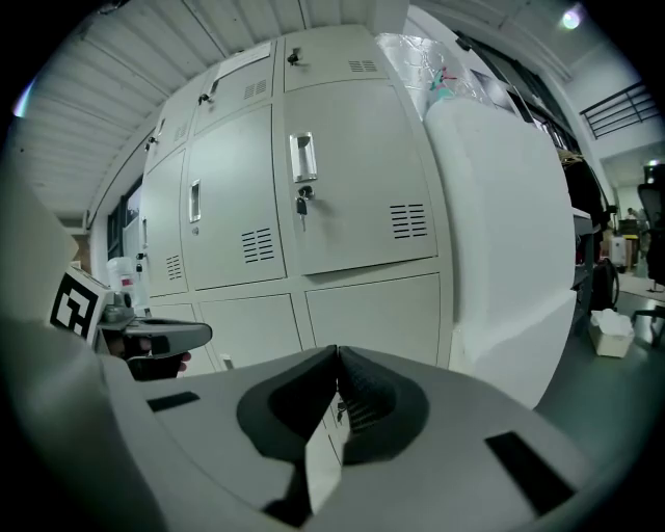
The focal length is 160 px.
the depth at the keyed door @ (353, 186)? In centimeters, please.

Roughly 26.4 centimeters.

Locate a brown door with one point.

There isn't a brown door in this view.

What distance separates the point at (355, 337) from the camera? In centimeters, please.

Roughly 30.3 centimeters.

